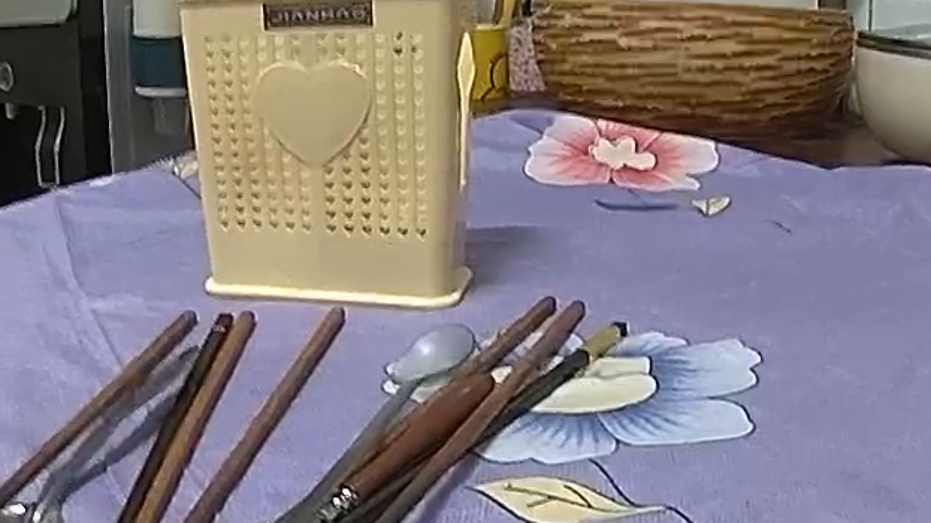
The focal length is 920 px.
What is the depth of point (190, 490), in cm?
28.8
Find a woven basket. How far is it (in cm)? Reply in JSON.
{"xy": [721, 72], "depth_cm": 84.9}
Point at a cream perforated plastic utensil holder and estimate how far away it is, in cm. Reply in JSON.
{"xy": [331, 99], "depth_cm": 42.3}
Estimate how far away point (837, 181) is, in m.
0.621
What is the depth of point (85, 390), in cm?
36.3
